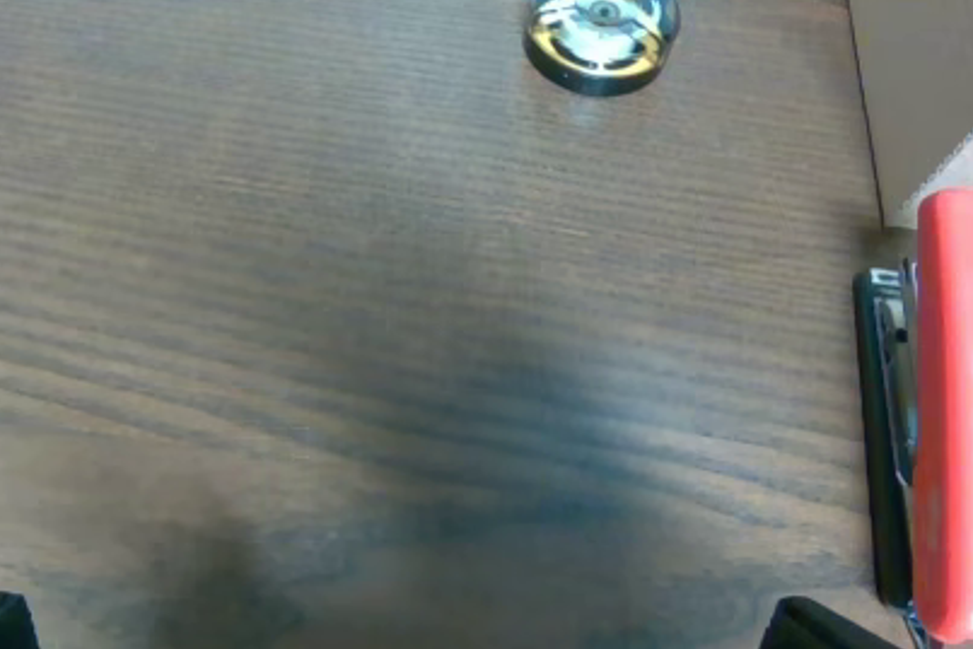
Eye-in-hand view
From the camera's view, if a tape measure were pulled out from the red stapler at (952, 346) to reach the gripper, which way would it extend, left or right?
left
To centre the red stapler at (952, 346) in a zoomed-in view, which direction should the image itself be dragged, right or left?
left
